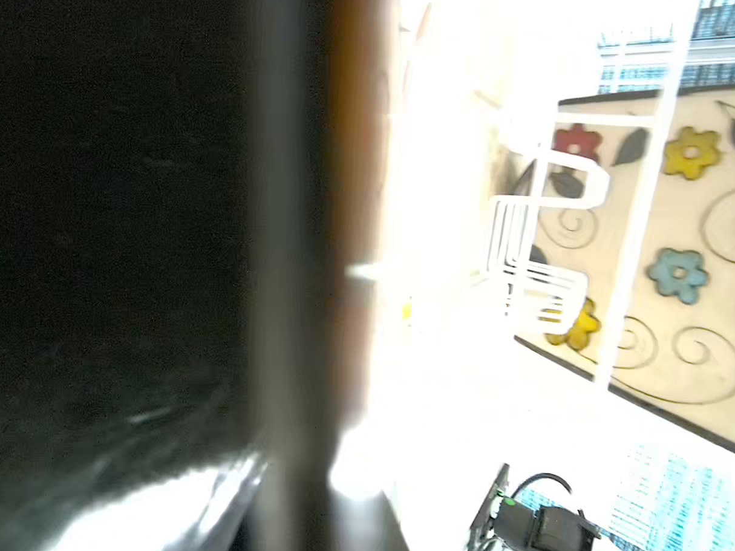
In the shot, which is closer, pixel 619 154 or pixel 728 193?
pixel 728 193

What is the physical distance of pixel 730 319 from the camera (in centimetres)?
30.1

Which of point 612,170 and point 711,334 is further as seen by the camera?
point 612,170

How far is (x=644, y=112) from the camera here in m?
0.328

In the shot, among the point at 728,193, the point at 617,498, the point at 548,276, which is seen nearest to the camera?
the point at 728,193

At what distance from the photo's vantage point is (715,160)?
0.303 meters

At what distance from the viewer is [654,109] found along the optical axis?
0.323 m

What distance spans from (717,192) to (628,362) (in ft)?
0.423

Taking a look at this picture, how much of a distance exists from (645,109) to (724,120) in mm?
48

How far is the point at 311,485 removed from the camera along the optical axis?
4.08 inches

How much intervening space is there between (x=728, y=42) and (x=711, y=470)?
721 mm

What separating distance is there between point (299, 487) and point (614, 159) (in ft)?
1.176

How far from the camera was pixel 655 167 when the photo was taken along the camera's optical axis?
328 mm

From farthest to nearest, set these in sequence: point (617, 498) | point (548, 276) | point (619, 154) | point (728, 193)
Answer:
point (617, 498), point (548, 276), point (619, 154), point (728, 193)

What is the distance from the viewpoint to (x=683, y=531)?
2.956ft

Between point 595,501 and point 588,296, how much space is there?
2.679 feet

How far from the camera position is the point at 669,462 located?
0.895 meters

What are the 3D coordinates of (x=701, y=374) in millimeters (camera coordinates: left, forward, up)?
(-226, 312, -62)

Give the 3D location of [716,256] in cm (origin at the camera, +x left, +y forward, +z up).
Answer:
(-23.3, 30.5, 1.4)

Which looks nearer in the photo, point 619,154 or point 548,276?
point 619,154

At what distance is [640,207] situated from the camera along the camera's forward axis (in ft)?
1.107

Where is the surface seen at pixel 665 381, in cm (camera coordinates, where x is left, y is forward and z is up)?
(-21.3, 32.7, -7.1)

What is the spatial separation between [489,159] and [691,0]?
536mm
